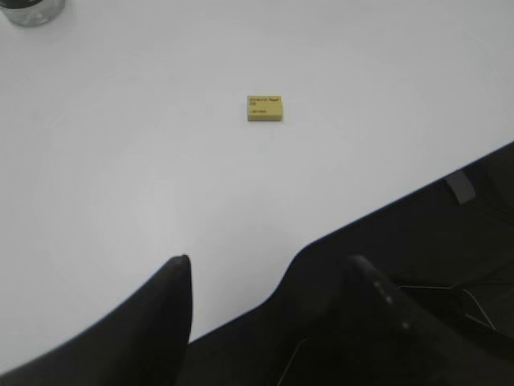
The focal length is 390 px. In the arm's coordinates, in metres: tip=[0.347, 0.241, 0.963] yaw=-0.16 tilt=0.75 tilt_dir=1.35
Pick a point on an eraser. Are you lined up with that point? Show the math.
Eraser: pixel (265, 108)
Where the gripper would land if it went straight down: (246, 314)
Gap right in the image ≈ 0.013 m
Gap up in the image ≈ 0.175 m
Image right, in the arm's axes = (cos(yaw), sin(yaw)) = (cos(-0.16), sin(-0.16)) = (0.987, -0.159)
Image up, in the arm's axes = (-sin(yaw), cos(yaw)) = (0.159, 0.987)
Move = gap right · image right + gap up · image up = 0.013 · (0.987, -0.159) + 0.175 · (0.159, 0.987) = (0.041, 0.171) m
New position = tip + move = (0.347, 0.241) + (0.041, 0.171) = (0.388, 0.412) m
Length of the move = √(0.041² + 0.171²) = 0.176 m
Lined up (within 0.02 m)? 0.176 ≥ 0.02, so no
